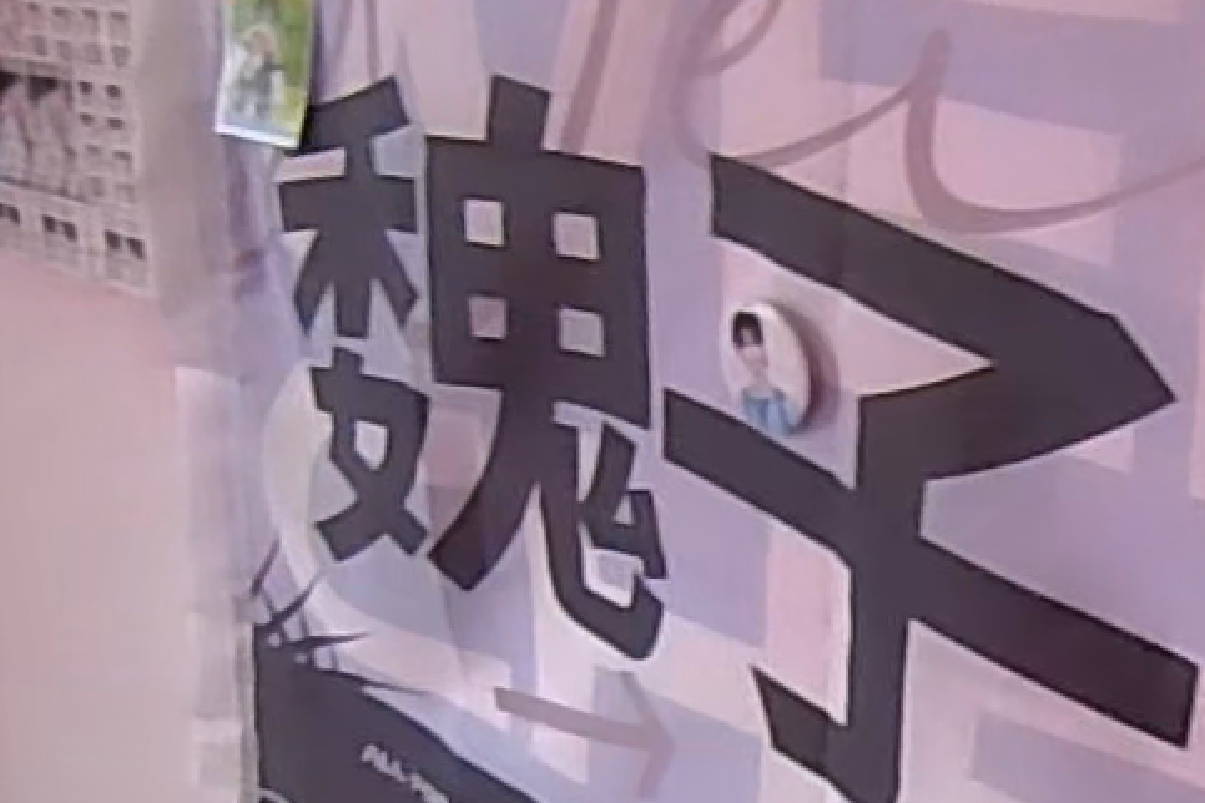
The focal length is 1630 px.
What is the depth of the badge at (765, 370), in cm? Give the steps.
Opposite edges: (760, 302), (783, 438)
Real span ≈ 5.7 cm
Span in the image = √((783 - 760)² + (438 - 302)²) = 138 px
Depth = focal length × real span / span in the image = 1630 × 5.7 / 138 = 67.3 cm
